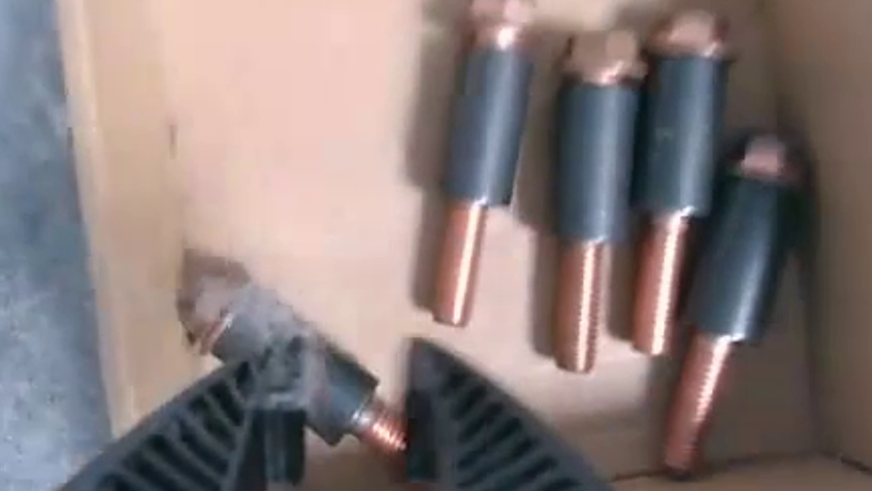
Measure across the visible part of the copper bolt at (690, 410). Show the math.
Physical span ≈ 3.1 cm
Edges: (672, 472), (713, 337)
Span in pixels = √((713 - 672)² + (472 - 337)²) = 141 px
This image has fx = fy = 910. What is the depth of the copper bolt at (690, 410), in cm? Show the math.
Depth = focal length × physical span / span in pixels = 910 × 3.1 / 141 = 20.0 cm
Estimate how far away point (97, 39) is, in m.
0.175
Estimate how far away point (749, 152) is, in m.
0.196
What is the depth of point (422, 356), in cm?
12.1
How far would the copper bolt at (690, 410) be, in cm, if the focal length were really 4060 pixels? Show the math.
Depth = focal length × physical span / span in pixels = 4060 × 3.1 / 141 = 89.3 cm
